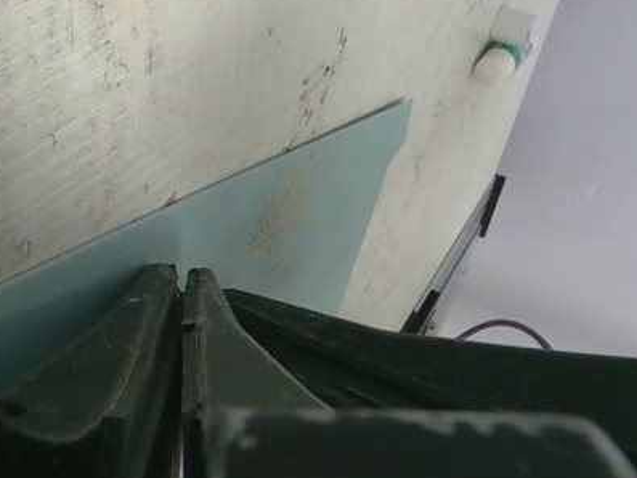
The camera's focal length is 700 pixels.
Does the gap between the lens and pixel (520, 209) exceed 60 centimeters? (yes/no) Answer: Yes
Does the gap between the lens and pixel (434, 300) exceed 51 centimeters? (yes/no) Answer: Yes
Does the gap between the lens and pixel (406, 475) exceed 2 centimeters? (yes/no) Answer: Yes
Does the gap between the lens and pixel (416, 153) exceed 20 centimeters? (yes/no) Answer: Yes
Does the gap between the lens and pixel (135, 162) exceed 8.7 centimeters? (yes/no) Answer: Yes
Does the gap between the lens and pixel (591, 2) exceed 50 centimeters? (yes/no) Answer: Yes
